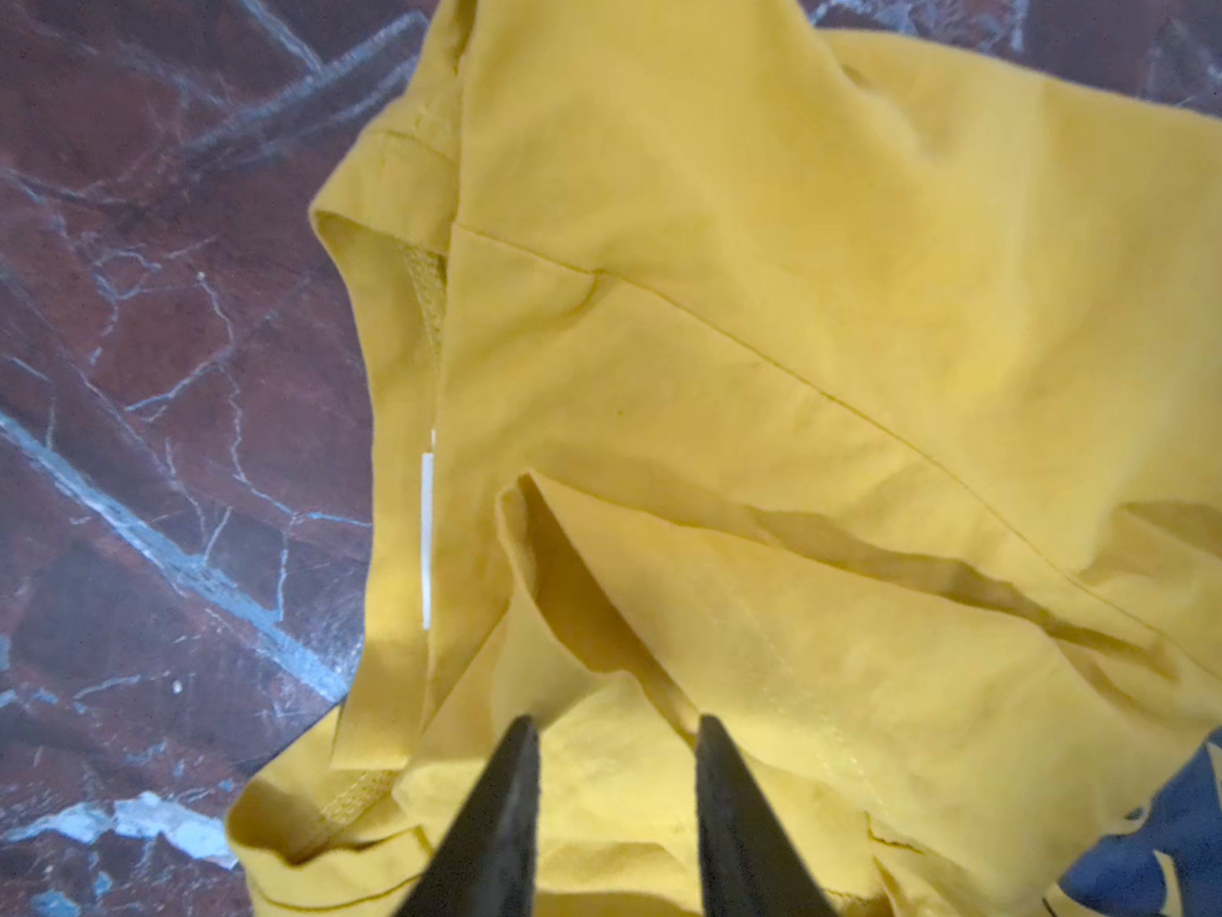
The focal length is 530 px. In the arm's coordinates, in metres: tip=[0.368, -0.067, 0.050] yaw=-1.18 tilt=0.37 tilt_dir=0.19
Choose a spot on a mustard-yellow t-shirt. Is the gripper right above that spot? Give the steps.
Mustard-yellow t-shirt: at (872, 348)
Where the gripper would land: (605, 715)
Error right in the picture ~ 0.062 m
Error up in the picture ~ 0.070 m
Picture right, in the arm's axes = (cos(yaw), sin(yaw)) = (cos(-1.18), sin(-1.18)) = (0.381, -0.925)
Picture up, in the arm's axes = (-sin(yaw), cos(yaw)) = (0.925, 0.381)
Move = error right * picture right + error up * picture up = 0.062 * (0.381, -0.925) + 0.070 * (0.925, 0.381) = (0.088, -0.031) m
Target = tip + move = (0.368, -0.067) + (0.088, -0.031) = (0.456, -0.098) m
Length of the move = sqrt(0.088**2 + (-0.031)**2) = 0.093 m
Lined up (within 0.02 m)? 0.093 >= 0.02, so no
